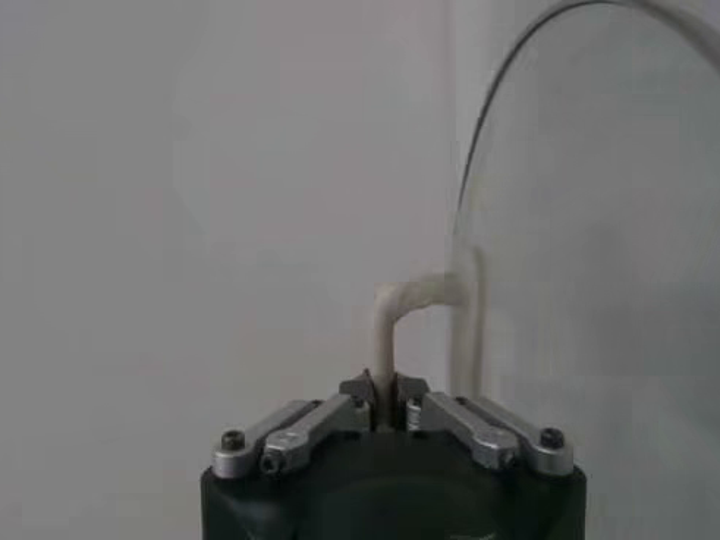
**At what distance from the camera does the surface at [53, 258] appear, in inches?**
approx. 18.7 inches

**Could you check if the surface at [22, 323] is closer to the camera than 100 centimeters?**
yes

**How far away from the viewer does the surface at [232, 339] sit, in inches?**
approx. 19.6 inches

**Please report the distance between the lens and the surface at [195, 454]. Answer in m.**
approx. 0.507 meters

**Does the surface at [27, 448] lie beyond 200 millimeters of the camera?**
yes

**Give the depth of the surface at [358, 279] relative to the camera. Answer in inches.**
approx. 19.6 inches

